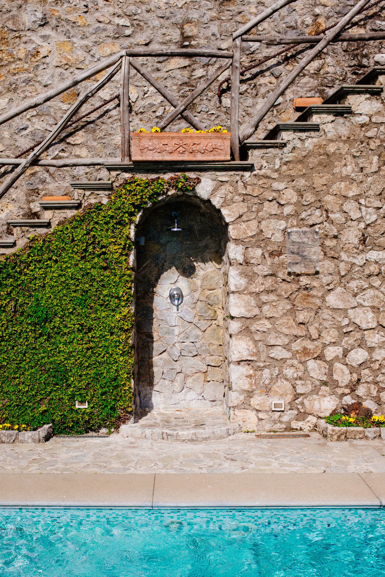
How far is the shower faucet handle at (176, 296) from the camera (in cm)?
741.0
